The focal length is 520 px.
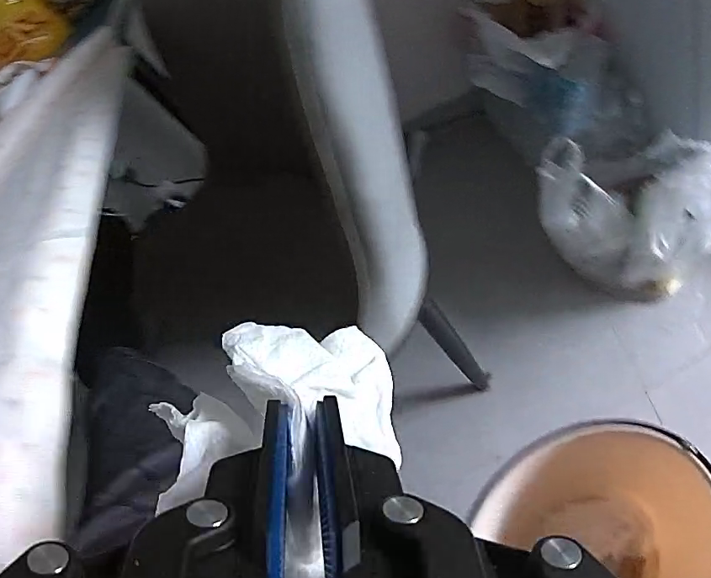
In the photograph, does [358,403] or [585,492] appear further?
[585,492]

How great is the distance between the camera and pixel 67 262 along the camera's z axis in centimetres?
28.7

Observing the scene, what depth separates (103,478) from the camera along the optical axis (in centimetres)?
35.5

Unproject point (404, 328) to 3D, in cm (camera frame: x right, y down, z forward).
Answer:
(5.3, 4.3, 56.2)

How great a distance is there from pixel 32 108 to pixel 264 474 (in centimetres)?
50.9

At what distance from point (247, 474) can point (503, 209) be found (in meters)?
1.053

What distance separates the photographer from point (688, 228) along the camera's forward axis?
0.697 metres

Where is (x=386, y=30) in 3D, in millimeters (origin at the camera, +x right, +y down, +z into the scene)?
(79, -555, 1021)

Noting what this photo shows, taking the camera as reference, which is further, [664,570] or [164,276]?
[164,276]

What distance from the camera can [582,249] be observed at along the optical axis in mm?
833

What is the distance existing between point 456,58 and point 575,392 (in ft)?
2.544

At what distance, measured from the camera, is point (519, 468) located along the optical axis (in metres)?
0.412

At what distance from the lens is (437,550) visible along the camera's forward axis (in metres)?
0.067

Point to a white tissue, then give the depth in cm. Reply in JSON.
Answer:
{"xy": [321, 368], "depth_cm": 13.5}

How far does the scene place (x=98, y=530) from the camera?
1.001ft

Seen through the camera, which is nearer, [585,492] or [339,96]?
[339,96]

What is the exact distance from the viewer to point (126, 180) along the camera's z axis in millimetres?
1106

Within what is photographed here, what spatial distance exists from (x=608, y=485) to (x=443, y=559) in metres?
0.548
